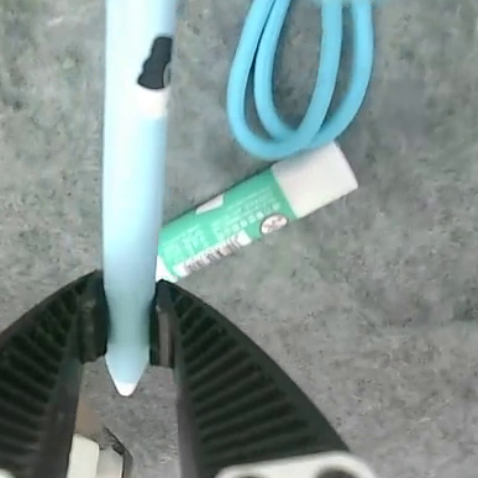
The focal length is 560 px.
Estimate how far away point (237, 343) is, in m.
0.107
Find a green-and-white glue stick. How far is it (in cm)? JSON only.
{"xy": [277, 197], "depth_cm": 17.8}
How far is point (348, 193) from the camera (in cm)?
19.8
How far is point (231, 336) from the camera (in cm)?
10.9
